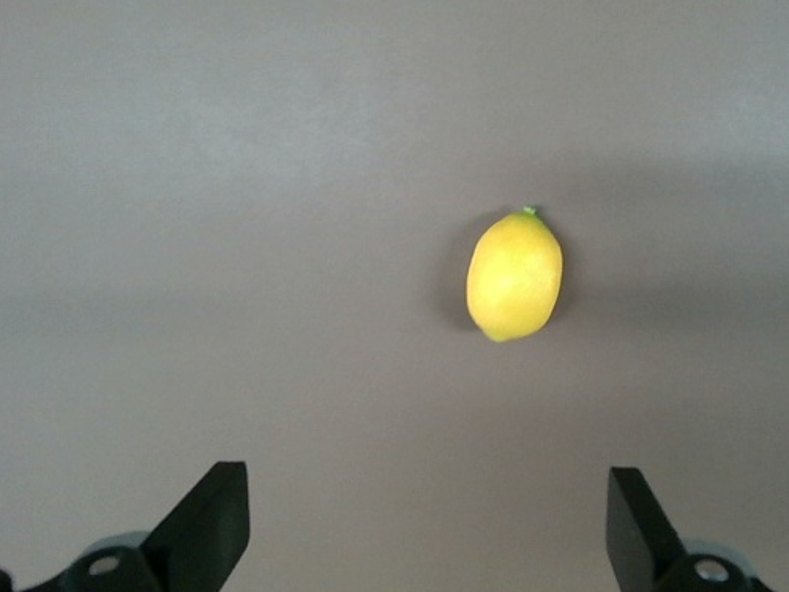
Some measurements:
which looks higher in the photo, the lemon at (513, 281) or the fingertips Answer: The lemon at (513, 281)
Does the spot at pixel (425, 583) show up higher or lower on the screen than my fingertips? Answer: Lower
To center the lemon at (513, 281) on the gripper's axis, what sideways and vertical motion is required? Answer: 1.6 inches right / 1.2 inches up
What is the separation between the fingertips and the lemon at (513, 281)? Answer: Around 9.6 inches
